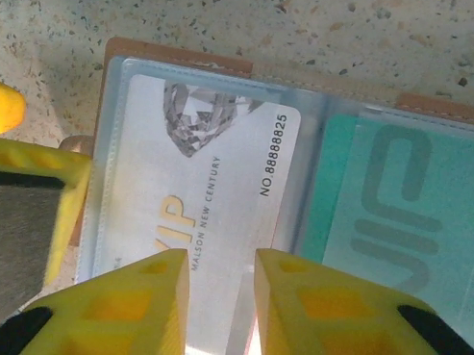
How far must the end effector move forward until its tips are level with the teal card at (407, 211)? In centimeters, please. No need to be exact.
about 1 cm
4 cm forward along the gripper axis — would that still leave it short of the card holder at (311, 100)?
no
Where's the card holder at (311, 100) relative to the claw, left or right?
right
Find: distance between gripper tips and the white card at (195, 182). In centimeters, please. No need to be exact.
about 3 cm
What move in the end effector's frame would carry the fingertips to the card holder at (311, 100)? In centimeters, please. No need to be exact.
right by 2 cm; up by 3 cm; forward by 3 cm
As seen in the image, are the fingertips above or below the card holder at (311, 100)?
below
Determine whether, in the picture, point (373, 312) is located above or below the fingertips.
below
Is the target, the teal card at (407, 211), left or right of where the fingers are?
right
